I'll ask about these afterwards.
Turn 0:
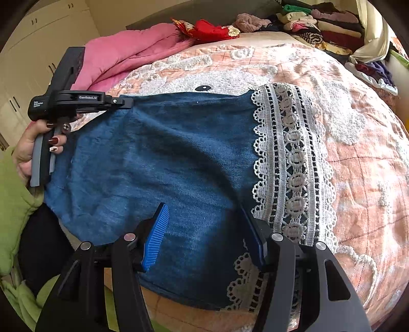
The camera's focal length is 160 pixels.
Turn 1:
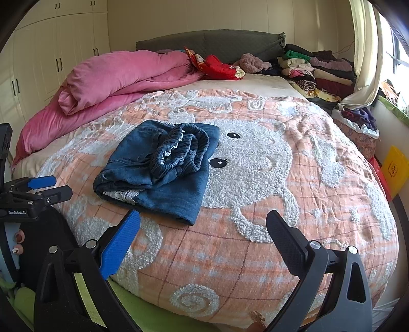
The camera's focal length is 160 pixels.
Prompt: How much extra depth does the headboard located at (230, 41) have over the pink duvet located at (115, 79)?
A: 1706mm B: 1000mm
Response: B

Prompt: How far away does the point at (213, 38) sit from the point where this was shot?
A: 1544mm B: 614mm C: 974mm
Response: A

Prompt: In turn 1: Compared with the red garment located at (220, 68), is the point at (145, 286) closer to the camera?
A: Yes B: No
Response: A

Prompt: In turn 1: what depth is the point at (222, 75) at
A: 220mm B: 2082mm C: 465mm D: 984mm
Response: D

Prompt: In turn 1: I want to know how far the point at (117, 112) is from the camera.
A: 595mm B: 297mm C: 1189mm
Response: A

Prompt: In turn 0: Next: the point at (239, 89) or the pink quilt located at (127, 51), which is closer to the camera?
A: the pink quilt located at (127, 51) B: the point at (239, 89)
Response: B

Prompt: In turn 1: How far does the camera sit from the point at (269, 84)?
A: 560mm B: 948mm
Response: B

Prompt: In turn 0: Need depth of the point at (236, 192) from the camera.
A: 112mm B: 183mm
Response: A

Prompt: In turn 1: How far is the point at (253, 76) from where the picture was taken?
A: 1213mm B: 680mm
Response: A

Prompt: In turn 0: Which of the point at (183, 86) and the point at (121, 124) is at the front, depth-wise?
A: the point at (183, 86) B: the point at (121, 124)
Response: B

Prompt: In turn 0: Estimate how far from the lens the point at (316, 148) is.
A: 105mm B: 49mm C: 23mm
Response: A

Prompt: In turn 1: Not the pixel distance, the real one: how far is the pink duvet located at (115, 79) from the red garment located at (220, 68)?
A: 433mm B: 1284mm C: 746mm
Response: C

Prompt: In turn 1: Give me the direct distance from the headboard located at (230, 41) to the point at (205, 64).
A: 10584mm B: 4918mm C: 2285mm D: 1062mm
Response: D

